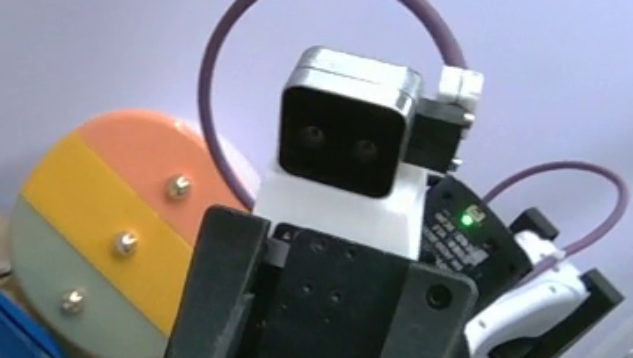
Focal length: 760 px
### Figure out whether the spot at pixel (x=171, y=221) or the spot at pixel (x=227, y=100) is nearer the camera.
The spot at pixel (x=171, y=221).

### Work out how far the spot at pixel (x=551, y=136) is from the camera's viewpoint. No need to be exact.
About 79 cm.

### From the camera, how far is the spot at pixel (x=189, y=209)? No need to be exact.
About 68 cm.

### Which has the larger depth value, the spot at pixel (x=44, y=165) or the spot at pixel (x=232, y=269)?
The spot at pixel (x=44, y=165).

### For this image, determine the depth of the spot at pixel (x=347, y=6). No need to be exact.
About 78 cm.

